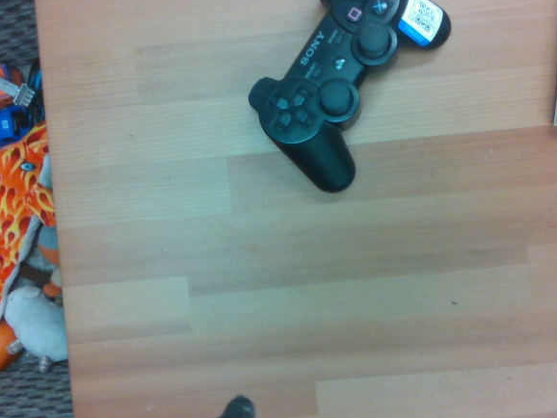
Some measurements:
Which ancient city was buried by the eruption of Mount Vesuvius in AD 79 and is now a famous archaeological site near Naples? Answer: The city was Pompeii.
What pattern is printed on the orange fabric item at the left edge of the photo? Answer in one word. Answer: Flames
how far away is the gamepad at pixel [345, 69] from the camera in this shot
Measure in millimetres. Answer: 391 millimetres
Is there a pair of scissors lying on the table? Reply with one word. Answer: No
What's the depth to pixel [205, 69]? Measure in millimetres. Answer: 438 millimetres
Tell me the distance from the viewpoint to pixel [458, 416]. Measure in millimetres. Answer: 436 millimetres
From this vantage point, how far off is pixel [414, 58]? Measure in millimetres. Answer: 428 millimetres
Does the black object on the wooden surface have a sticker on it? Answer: Yes, it does
